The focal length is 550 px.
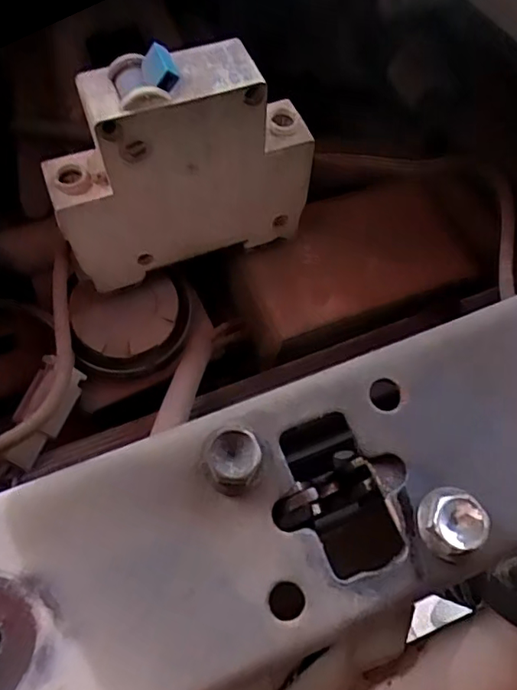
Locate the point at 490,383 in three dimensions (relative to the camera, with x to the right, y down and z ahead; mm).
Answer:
(49, 8, 117)

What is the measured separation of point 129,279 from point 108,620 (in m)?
0.11

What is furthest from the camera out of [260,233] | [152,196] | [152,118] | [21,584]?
[260,233]

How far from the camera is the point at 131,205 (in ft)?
0.51

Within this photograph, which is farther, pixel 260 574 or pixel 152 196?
pixel 152 196

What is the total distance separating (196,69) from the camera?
13.8cm

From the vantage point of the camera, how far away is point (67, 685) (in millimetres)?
93

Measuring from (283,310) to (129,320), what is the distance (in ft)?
0.17

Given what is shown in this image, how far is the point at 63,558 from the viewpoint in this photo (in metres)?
0.10

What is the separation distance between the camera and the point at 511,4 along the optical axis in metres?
0.15

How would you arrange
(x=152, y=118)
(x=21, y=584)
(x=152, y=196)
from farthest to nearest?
(x=152, y=196), (x=152, y=118), (x=21, y=584)

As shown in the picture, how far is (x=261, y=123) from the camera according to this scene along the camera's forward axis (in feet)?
0.49

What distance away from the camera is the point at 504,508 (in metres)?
0.11

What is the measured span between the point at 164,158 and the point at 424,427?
94mm

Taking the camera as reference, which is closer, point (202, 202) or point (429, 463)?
point (429, 463)

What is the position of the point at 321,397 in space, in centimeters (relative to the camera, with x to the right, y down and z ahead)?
(1.3, 1.1, 11.5)

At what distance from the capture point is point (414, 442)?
0.11m

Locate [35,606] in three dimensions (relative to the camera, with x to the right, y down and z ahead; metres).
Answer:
(-0.039, 0.046, 0.097)

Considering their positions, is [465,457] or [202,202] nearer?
[465,457]

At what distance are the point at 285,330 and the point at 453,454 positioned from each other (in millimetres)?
91

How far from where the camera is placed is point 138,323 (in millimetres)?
186

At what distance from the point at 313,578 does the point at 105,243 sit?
0.362 ft
